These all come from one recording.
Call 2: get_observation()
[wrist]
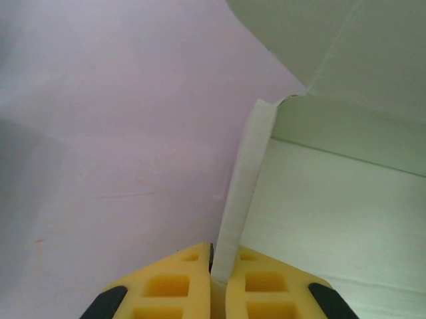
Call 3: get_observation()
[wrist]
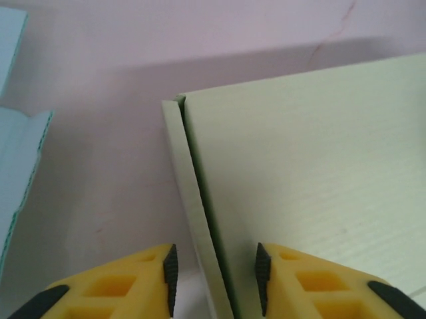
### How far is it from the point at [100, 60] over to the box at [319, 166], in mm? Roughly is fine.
They're about 115 mm apart.

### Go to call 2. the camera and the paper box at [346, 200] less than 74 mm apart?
no

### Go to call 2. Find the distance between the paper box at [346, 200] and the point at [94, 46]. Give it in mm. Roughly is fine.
The distance is about 134 mm.

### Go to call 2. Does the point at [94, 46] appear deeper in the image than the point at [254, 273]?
yes

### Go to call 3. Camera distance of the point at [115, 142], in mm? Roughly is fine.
About 124 mm from the camera.

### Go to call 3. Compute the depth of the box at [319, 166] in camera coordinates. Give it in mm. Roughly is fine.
Somewhere near 116 mm.

